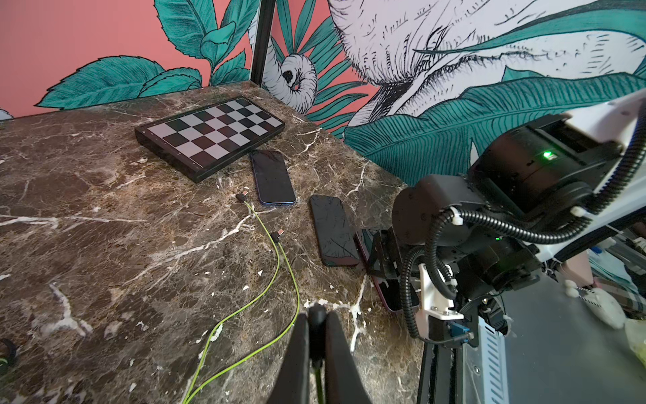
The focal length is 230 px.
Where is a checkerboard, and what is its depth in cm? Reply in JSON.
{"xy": [200, 139], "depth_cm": 43.3}
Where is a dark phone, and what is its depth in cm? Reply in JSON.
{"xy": [337, 247], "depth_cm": 40.3}
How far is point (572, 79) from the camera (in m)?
0.452
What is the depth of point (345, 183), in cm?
55.1
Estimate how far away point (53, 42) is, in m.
0.379
